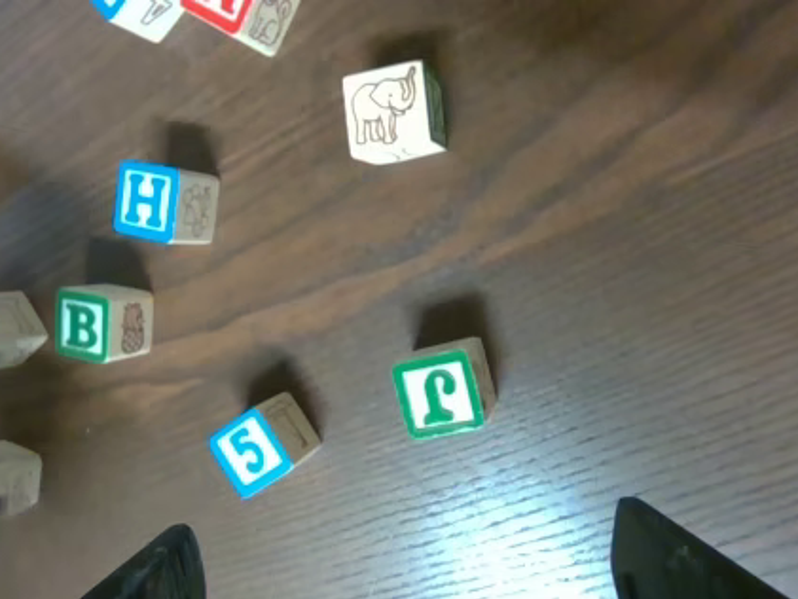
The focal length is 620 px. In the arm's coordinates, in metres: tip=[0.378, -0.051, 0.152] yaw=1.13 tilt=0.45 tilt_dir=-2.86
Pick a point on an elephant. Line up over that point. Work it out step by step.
Elephant: at (381, 103)
Spot straight below the gripper: (510, 389)
Offset right in the picture: about -0.044 m
Offset up in the picture: about 0.107 m
Picture right, in the arm's axes = (cos(yaw), sin(yaw)) = (cos(1.13), sin(1.13)) = (0.427, 0.904)
Picture up, in the arm's axes = (-sin(yaw), cos(yaw)) = (-0.904, 0.427)
Move = offset right * picture right + offset up * picture up = -0.044 * (0.427, 0.904) + 0.107 * (-0.904, 0.427) = (-0.116, 0.006) m
Target = tip + move = (0.378, -0.051) + (-0.116, 0.006) = (0.262, -0.045) m
Length of the move = sqrt((-0.116)^2 + 0.006^2) = 0.116 m
Lined up already (within 0.02 m)? 0.116 >= 0.02, so no
